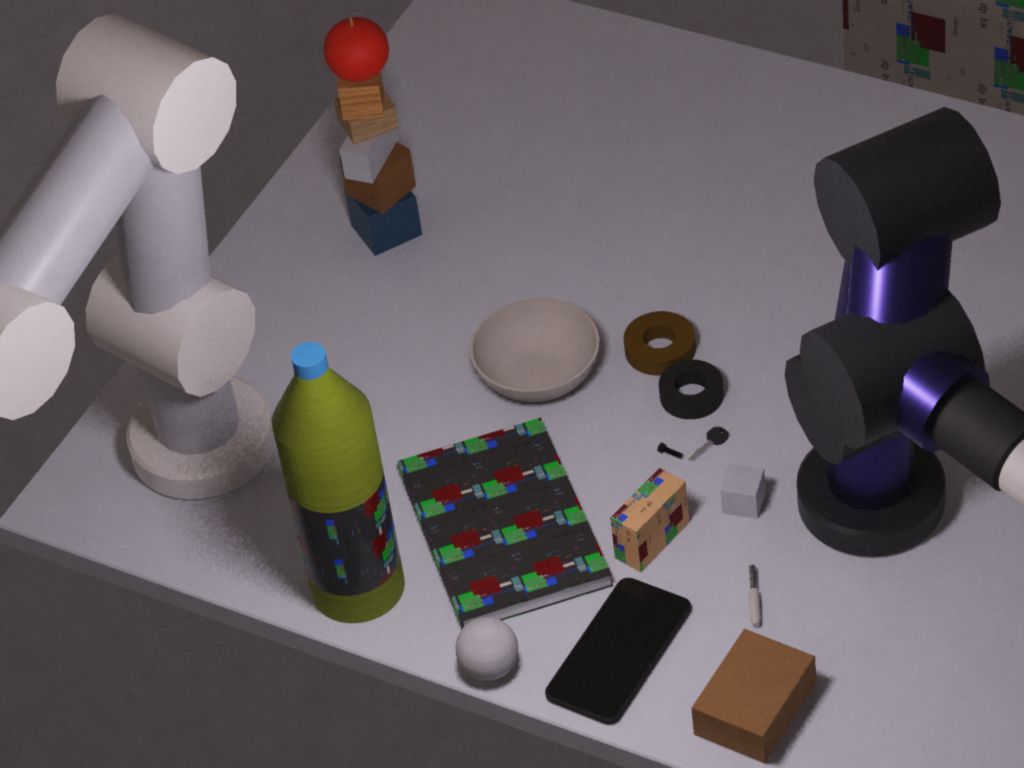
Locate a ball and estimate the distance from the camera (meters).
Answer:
(486, 648), 2.685 meters

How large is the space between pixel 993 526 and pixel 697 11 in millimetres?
2092

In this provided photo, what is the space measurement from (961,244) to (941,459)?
29.1 cm

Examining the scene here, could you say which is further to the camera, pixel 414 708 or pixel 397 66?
pixel 414 708

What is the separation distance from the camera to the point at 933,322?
95.39 inches

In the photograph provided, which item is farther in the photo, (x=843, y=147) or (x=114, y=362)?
(x=114, y=362)

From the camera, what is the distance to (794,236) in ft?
10.101

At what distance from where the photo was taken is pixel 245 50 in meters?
4.796

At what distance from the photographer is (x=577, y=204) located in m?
3.144

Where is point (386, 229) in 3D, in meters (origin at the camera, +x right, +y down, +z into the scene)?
(-0.129, -0.158, 3.104)

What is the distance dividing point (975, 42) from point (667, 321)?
1336 mm

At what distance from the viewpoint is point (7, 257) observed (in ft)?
8.426

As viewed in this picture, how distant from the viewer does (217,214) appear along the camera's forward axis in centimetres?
453.7

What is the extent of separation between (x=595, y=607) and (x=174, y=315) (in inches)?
18.42

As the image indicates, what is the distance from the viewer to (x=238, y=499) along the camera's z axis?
2.907 metres

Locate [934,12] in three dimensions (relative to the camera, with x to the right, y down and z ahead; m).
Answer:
(0.580, -0.510, 4.161)

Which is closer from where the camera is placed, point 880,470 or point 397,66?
point 880,470

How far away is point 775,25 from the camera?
4707 mm
